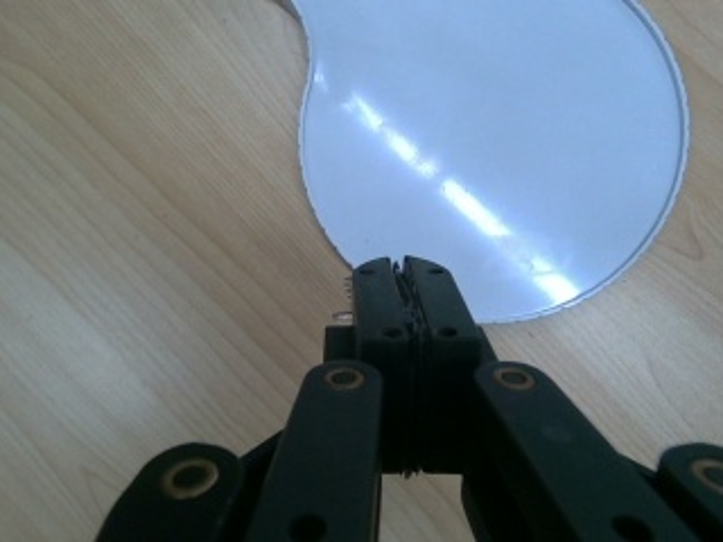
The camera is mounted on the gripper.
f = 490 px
(1) The point at (218, 184) is how far from the point at (168, 285)?
(A) 23.7 cm
(B) 48.7 cm
(C) 5.6 cm
(D) 11.6 cm
Solution: (C)
(2) Could you estimate how far the point at (660, 283) is from the camera?
(A) 42.6 cm
(B) 22.3 cm
(C) 81.5 cm
Solution: (B)
(3) What depth does the camera see the point at (168, 285) at?
(A) 24.3 cm
(B) 12.7 cm
Solution: (A)
(4) Identify whichever of the point at (396, 247) and the point at (486, 425) lies farther from the camera.
(A) the point at (396, 247)
(B) the point at (486, 425)
Solution: (A)
(5) Find the depth of the point at (640, 324).
(A) 22.3 cm
(B) 69.7 cm
(C) 39.5 cm
Solution: (A)
(6) How far away from the viewer does the point at (107, 317) sit?
(A) 24.6 cm
(B) 17.3 cm
Solution: (A)
